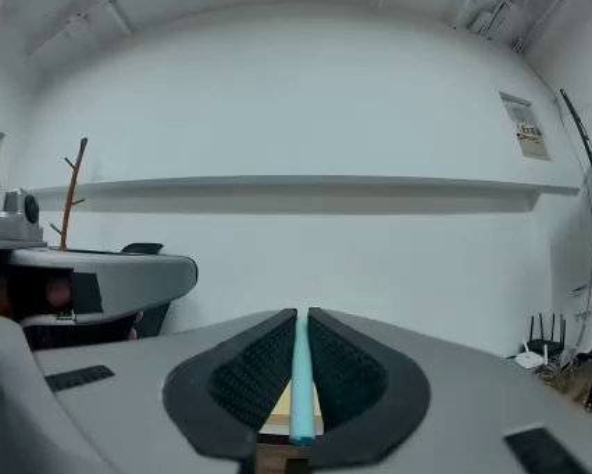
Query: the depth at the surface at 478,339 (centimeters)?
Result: 99.4 centimeters
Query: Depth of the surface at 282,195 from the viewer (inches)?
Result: 43.9 inches
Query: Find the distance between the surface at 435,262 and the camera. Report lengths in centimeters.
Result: 105.1 centimeters
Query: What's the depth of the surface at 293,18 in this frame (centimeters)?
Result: 106.0 centimeters
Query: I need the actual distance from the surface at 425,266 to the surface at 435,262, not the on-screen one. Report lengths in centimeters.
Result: 6.8 centimeters
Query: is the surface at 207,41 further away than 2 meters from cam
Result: No
